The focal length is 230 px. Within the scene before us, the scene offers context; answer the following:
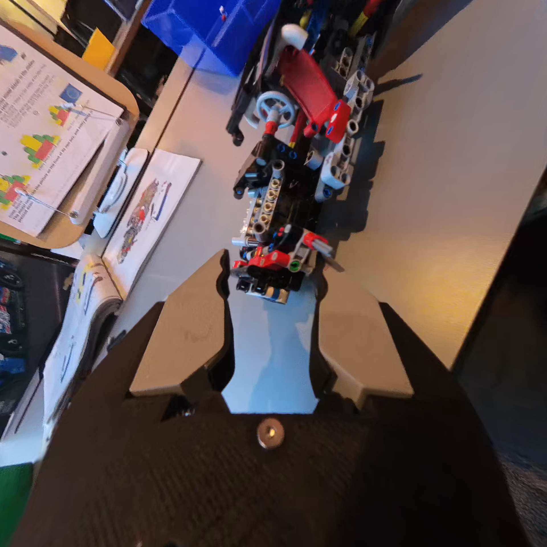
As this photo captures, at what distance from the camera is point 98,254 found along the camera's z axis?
0.516 m

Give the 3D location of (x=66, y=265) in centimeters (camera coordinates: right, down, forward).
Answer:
(-44.3, -1.6, 49.2)

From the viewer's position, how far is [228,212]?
26.3 centimetres

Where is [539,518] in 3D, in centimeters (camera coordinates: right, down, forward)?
(37.2, 34.3, 32.1)

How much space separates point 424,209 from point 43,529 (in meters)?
0.187

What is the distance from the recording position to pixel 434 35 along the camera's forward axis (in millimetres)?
172

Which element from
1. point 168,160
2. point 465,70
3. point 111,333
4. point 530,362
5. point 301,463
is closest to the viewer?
point 301,463

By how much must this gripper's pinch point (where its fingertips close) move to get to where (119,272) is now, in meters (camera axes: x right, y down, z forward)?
(-0.262, 0.014, 0.238)

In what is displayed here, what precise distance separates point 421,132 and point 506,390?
157mm

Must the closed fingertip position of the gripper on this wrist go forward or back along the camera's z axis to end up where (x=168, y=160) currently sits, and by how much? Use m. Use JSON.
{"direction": "forward", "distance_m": 0.264}

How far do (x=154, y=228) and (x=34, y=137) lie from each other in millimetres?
281

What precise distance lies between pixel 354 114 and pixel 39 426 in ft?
2.161

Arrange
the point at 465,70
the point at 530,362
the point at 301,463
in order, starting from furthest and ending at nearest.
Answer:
the point at 465,70 > the point at 530,362 > the point at 301,463

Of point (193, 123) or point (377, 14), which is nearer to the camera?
point (377, 14)

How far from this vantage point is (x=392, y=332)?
0.258ft

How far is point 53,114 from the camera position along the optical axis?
1.323 feet

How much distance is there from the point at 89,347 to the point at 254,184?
1.237ft

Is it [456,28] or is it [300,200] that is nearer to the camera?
[300,200]

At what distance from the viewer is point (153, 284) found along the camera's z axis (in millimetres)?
318

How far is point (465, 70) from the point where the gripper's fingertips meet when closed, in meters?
0.172

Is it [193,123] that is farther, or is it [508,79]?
[193,123]

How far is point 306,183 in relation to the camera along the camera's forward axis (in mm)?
139

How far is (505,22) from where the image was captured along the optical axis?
5.68 inches

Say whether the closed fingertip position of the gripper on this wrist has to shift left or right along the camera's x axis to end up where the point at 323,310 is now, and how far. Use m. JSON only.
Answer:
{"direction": "right", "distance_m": 0.020}

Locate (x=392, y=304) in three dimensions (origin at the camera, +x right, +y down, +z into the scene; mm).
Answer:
(71, 18, 136)

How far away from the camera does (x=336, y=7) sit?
0.132m

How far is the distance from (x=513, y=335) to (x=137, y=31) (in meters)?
2.211
